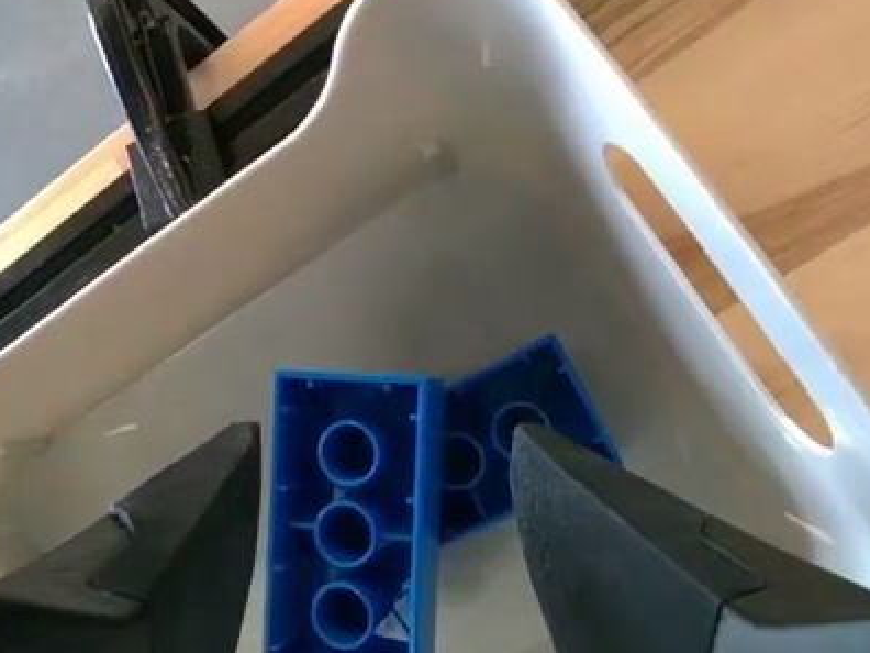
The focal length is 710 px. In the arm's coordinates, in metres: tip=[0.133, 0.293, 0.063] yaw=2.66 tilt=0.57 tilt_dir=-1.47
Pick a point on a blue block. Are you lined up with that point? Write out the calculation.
Blue block: pixel (350, 539)
Going straight down, the gripper lands at: (438, 451)
Offset right in the picture ≈ -0.019 m
Offset up in the picture ≈ -0.018 m
Picture right, in the arm's axes = (cos(yaw), sin(yaw)) = (cos(2.66), sin(2.66)) = (-0.886, 0.463)
Picture up, in the arm's axes = (-sin(yaw), cos(yaw)) = (-0.463, -0.886)
Move = offset right × picture right + offset up × picture up = -0.019 × (-0.886, 0.463) + (-0.018) × (-0.463, -0.886) = (0.025, 0.007) m
Goal = tip + move = (0.133, 0.293) + (0.025, 0.007) = (0.158, 0.300) m
Distance to move = √(0.025² + 0.007²) = 0.026 m
Lined up (within 0.02 m)? 0.026 ≥ 0.02, so no
